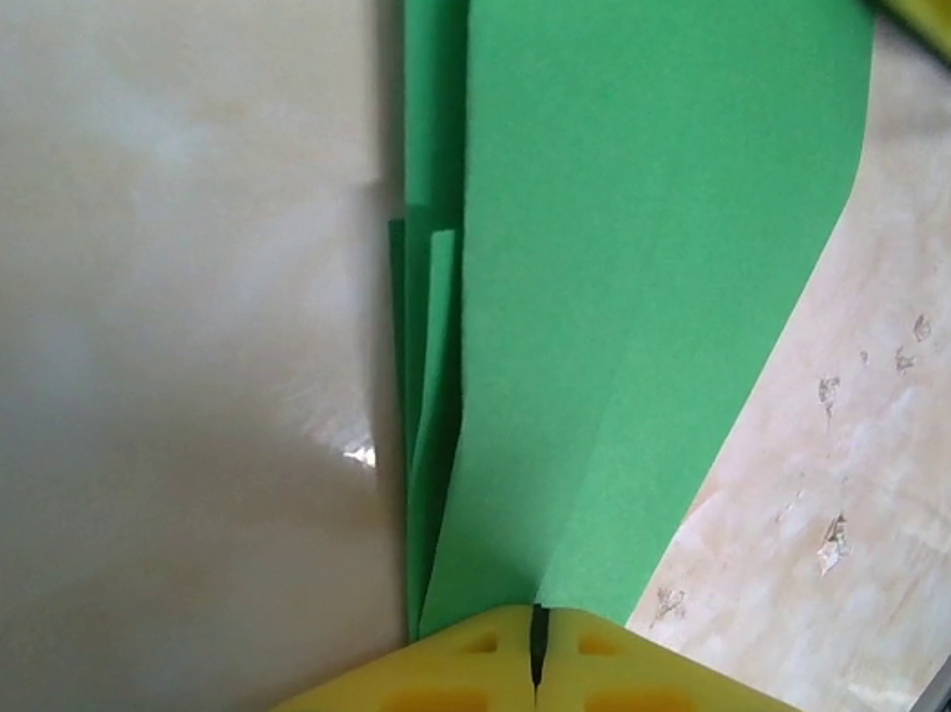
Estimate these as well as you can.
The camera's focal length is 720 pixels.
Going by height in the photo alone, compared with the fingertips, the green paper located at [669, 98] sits higher.
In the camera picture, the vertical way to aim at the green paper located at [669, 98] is up.
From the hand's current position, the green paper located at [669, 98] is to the right.
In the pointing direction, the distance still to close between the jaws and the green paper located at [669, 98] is 1 inch.
